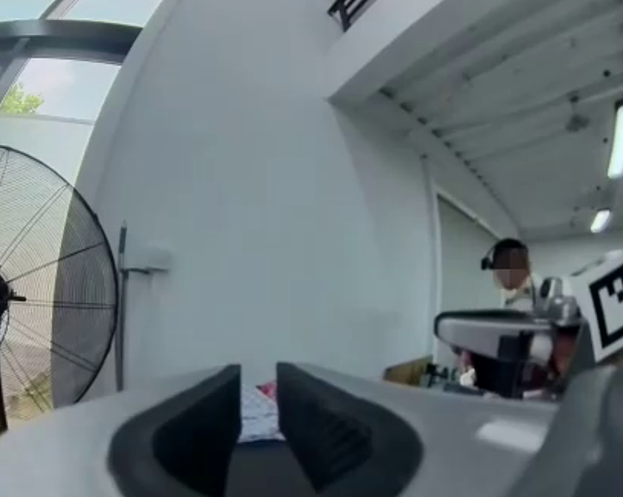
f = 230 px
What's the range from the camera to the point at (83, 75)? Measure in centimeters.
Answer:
Approx. 72.4 cm
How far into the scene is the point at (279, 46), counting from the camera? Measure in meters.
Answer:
Approx. 1.175 m
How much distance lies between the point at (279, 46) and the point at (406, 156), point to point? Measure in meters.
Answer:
Approx. 1.230 m
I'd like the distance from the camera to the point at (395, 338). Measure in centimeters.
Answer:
Approx. 149.1 cm
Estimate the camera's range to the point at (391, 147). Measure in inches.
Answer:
Approx. 66.3 in
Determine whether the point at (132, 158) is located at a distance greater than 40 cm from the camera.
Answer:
Yes
